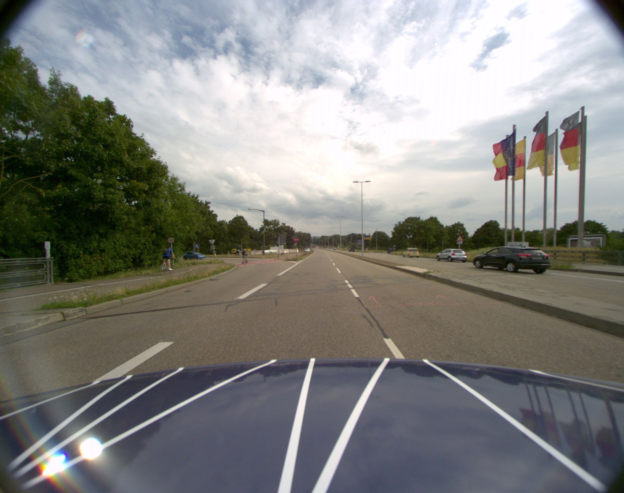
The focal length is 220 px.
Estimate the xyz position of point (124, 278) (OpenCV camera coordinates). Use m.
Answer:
(-10.27, 1.62, 11.93)

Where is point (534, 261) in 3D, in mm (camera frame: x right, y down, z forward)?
(12075, 681, 11936)

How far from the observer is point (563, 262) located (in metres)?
11.0

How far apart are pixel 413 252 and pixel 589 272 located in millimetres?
20585

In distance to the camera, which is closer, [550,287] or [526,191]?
[550,287]

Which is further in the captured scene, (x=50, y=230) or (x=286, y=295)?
(x=50, y=230)

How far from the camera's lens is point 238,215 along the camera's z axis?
221 ft

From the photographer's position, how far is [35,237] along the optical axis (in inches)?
327

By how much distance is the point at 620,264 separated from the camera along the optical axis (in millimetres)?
15073

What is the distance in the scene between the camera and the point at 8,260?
29.6ft

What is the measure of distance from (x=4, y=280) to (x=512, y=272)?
22319mm

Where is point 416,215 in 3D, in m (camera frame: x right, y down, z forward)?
(35.56, -11.56, 75.45)

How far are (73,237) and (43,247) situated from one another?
112 cm

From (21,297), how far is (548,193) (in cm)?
4818

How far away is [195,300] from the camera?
24.1ft

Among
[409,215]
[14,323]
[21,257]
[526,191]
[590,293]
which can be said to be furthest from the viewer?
[409,215]

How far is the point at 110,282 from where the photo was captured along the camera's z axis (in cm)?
1034

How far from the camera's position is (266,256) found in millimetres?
36099

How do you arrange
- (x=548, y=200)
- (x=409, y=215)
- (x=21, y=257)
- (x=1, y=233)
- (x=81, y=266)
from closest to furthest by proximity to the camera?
1. (x=1, y=233)
2. (x=21, y=257)
3. (x=81, y=266)
4. (x=548, y=200)
5. (x=409, y=215)

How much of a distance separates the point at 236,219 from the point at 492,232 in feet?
288

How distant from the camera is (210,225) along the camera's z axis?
178 ft

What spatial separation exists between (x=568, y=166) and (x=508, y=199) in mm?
7379

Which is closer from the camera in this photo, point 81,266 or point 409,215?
point 81,266
